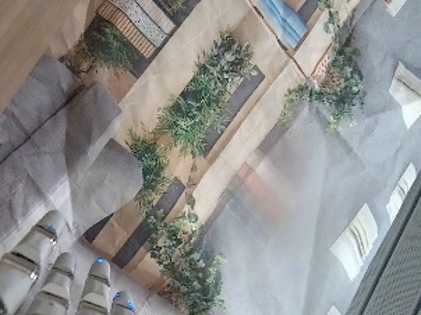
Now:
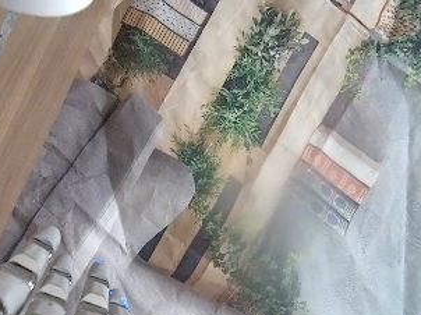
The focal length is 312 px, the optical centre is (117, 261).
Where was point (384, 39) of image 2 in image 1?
[316, 88]
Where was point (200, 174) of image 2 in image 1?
[148, 171]
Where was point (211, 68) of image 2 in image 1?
[171, 76]
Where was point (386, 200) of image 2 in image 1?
[300, 224]
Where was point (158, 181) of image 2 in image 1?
[110, 170]
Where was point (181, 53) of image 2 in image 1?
[147, 56]
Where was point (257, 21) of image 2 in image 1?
[217, 44]
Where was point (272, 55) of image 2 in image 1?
[226, 78]
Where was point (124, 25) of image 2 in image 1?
[98, 16]
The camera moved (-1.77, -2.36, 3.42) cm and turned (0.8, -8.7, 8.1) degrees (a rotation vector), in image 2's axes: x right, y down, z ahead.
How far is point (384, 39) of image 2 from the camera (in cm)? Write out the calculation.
Same point in image 1: (316, 88)
Lens distortion: small, but non-square pixels can throw off triangulation
Estimated depth ≈ 57.1 cm
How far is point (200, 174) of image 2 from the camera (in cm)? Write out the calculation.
Same point in image 1: (148, 171)
Lens distortion: small, but non-square pixels can throw off triangulation
Estimated depth ≈ 52.8 cm
